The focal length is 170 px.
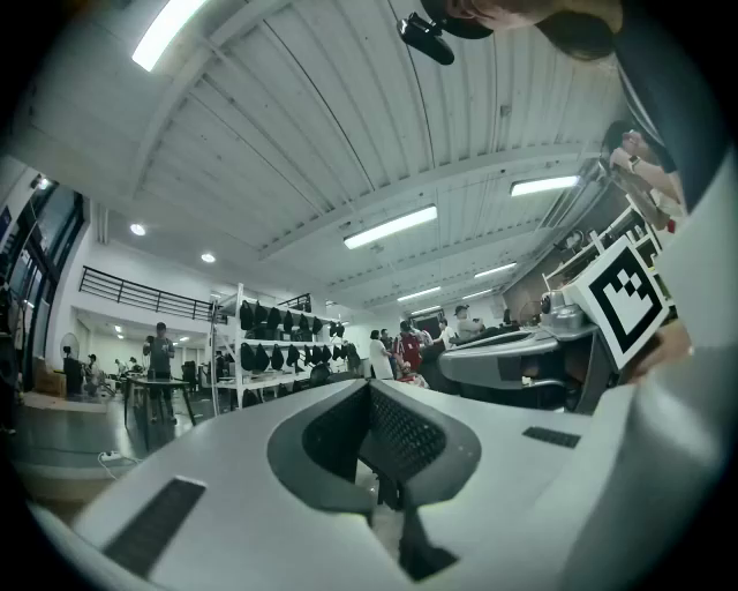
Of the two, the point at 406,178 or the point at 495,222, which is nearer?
the point at 406,178

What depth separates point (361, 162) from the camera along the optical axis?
1561mm

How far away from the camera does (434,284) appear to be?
16.709 ft

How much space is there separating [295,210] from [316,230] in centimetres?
36.8

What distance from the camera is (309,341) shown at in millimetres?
2573

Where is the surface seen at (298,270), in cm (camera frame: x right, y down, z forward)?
(-145.1, -50.0, 345.0)

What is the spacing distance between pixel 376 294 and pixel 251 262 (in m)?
3.699

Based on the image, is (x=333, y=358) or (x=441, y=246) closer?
(x=333, y=358)

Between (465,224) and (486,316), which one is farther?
(486,316)

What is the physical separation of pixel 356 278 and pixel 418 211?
8.224 ft

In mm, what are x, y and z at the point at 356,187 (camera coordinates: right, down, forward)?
(-133, -1264, 1864)

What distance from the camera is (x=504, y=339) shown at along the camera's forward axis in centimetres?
16.2

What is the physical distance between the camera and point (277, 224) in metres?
2.152

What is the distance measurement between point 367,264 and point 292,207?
6.842ft

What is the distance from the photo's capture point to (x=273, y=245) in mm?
2433

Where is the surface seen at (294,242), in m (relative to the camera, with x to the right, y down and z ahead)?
(-1.039, -0.733, 2.305)

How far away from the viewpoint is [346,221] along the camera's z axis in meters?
2.126

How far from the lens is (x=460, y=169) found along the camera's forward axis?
159.9cm

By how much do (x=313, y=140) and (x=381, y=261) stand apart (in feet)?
8.788

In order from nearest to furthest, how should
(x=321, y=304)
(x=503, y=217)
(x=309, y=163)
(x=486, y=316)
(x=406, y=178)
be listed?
(x=309, y=163) → (x=406, y=178) → (x=503, y=217) → (x=321, y=304) → (x=486, y=316)

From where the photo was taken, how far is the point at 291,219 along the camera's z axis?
2.130m

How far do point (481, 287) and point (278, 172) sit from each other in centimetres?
557.6

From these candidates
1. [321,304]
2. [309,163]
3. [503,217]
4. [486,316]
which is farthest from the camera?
[486,316]
